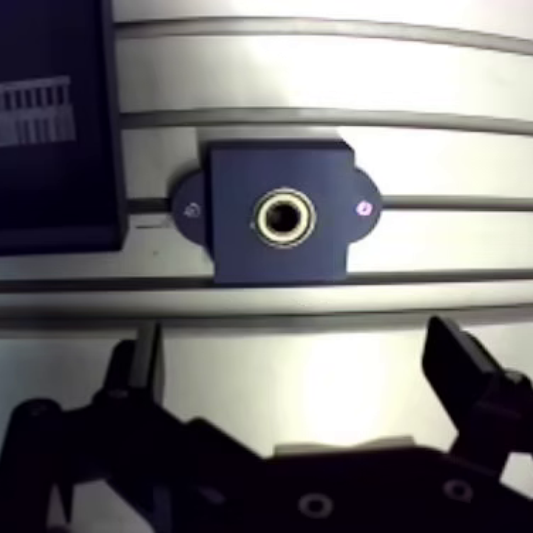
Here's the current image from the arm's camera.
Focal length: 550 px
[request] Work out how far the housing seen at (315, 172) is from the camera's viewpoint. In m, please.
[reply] Maybe 0.272 m.
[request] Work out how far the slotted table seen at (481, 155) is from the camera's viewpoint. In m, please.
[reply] Maybe 0.289 m.
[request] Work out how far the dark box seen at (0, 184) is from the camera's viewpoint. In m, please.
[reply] Maybe 0.295 m.
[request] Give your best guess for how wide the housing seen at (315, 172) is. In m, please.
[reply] About 0.079 m across.
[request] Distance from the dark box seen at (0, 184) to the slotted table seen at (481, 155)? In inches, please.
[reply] Close to 11.1 in.
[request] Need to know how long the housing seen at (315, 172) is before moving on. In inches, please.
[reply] Best guess, 4.6 in.
